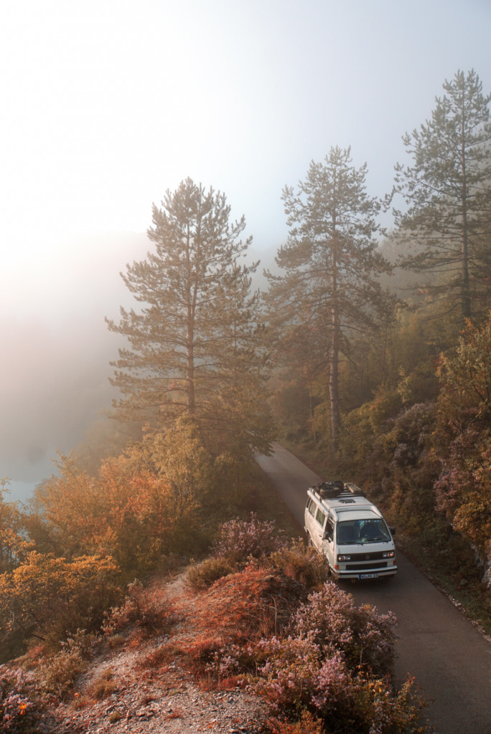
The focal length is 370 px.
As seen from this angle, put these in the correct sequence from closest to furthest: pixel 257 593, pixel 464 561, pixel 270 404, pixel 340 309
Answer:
pixel 257 593
pixel 464 561
pixel 340 309
pixel 270 404

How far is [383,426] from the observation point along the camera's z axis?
18.6m

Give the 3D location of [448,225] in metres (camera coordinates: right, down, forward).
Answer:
(10.90, -7.62, 20.09)

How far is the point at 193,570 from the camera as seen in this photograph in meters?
10.4

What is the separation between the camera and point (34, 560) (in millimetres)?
10297

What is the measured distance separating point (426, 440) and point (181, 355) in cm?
1189

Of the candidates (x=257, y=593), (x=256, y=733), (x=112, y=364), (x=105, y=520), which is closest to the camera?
(x=256, y=733)

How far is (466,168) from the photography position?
19.9 meters

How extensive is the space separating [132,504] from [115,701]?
24.8 feet

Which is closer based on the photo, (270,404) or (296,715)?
(296,715)

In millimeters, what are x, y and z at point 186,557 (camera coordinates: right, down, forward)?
(-2034, 6545, 12836)

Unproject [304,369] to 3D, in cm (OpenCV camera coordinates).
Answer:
(353, 15, 2225)

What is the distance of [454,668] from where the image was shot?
6.66 m

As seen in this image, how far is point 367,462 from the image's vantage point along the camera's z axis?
1839cm

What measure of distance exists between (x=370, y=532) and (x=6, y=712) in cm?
826

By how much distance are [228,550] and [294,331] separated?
13464 millimetres

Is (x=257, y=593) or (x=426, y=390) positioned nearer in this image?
(x=257, y=593)

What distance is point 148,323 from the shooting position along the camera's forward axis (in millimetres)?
18469

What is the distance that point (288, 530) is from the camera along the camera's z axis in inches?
594

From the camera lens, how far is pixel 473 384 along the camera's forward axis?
11820 mm

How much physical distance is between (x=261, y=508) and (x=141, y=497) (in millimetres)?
6524

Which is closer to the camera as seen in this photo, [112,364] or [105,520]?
[105,520]

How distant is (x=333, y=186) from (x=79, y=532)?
71.8 ft
